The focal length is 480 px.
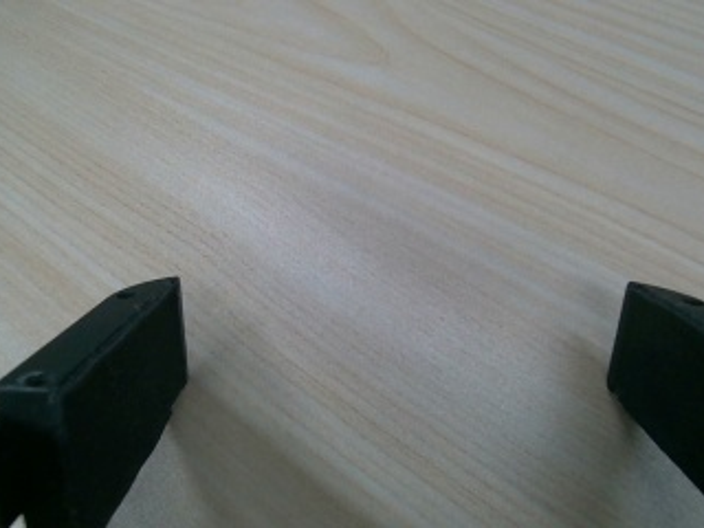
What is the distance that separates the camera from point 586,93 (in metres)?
0.138

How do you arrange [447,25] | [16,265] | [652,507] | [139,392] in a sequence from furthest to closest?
[447,25]
[16,265]
[652,507]
[139,392]

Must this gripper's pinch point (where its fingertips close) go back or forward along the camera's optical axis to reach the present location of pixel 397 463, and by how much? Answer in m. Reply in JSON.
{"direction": "back", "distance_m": 0.020}

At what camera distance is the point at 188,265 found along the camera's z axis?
0.367 ft

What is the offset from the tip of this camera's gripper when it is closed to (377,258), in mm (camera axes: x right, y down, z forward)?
(-2, -8, 1)

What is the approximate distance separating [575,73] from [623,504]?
11.6 cm

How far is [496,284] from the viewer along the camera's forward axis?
4.35 inches

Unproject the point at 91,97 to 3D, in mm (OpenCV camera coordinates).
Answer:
(-75, -48, 136)

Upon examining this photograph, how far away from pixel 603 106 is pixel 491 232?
5.6 centimetres

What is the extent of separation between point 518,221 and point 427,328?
0.122 ft

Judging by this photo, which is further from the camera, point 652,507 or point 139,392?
point 652,507

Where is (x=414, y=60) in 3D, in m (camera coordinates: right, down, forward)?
(0.019, -0.061, 0.144)

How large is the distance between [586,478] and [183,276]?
9.4cm

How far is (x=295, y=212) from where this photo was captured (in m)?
0.119

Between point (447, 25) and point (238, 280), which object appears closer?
point (238, 280)

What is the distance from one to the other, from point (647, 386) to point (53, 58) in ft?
0.574

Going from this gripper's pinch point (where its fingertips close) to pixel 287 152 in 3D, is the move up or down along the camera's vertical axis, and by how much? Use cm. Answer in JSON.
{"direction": "up", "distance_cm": 3.6}

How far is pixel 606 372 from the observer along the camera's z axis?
0.102m

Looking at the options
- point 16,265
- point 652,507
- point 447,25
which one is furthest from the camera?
point 447,25

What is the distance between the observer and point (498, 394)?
0.324 feet

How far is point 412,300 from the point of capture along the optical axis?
0.109 metres

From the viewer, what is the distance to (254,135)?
5.12 inches

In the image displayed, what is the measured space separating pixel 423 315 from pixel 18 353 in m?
0.088

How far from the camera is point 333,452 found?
0.093 metres

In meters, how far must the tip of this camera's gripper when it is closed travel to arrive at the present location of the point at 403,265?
0.007

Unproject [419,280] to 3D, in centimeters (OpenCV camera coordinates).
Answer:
(1.5, 0.4, 11.1)
